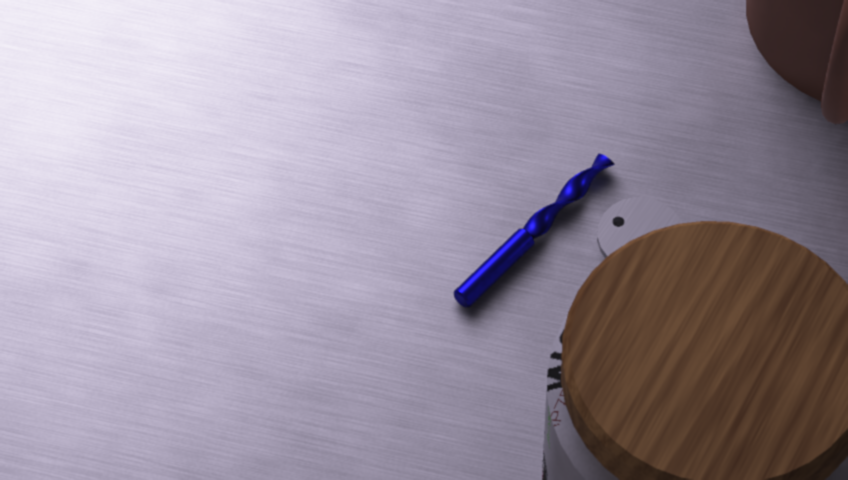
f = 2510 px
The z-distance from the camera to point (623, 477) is 633 mm.
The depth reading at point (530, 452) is 769 mm.
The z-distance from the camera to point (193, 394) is 782 mm.
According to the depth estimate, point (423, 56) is 849 mm from the camera.
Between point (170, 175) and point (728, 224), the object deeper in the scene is point (170, 175).
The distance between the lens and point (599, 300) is 649 mm.
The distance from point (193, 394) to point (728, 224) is 201 mm.
